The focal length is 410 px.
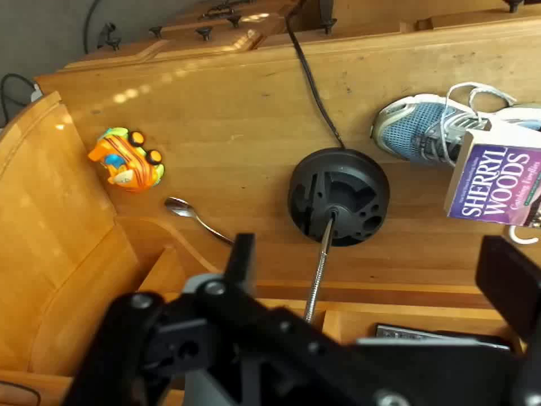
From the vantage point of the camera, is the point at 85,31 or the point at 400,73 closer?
the point at 400,73

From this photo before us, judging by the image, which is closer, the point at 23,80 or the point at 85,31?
the point at 85,31

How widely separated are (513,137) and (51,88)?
2.402ft

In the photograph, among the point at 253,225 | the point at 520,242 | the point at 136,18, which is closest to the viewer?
the point at 520,242

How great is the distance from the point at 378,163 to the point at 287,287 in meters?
0.359

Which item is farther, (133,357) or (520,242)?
(520,242)

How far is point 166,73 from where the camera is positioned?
0.675 meters

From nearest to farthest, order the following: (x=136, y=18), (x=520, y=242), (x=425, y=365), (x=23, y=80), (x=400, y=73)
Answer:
1. (x=425, y=365)
2. (x=400, y=73)
3. (x=520, y=242)
4. (x=136, y=18)
5. (x=23, y=80)

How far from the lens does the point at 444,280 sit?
0.777 metres

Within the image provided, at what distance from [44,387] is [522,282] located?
25.46 inches

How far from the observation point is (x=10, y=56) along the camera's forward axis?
1721mm

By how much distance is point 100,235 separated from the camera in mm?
845

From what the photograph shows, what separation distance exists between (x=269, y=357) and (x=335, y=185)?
57.5 cm

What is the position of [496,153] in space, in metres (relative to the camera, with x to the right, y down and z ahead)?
(0.230, -0.051, 0.412)

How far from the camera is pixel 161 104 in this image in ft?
2.332

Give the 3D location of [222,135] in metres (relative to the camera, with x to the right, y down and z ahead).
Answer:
(-0.081, -0.116, 0.715)

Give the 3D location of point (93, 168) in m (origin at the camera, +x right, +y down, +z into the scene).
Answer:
(-0.349, -0.068, 0.831)

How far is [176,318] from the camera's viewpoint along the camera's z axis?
111 mm

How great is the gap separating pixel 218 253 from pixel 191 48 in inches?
16.27

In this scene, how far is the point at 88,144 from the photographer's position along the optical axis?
80.1 centimetres

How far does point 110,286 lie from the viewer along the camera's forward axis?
86.4 centimetres

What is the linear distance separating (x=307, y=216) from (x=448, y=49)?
0.314m

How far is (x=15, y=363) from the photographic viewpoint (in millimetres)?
662
